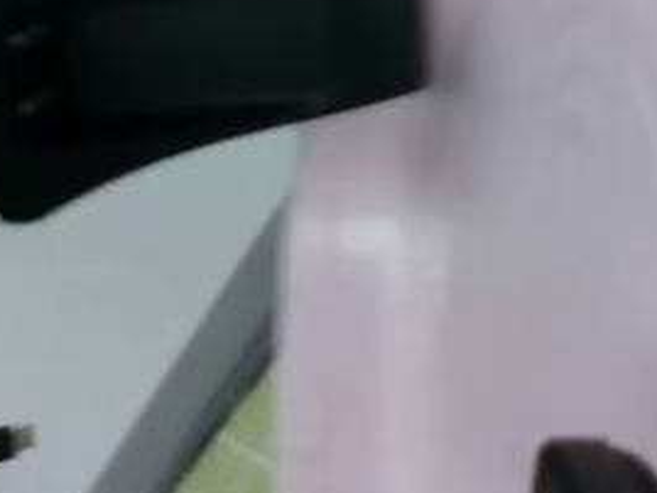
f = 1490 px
- the point at (234, 261) depth from viewpoint: 82 centimetres
- the point at (187, 391) to the point at (234, 405) dist: 3 centimetres
- lens-to-point at (140, 464) distance: 78 centimetres
- spatial distance the point at (243, 192) to the point at (234, 261): 5 centimetres
- measured depth of the point at (234, 405): 78 centimetres
- the point at (187, 391) range from camera: 80 centimetres
- measured depth of the point at (189, 239): 86 centimetres
- camera depth of the point at (126, 266): 88 centimetres
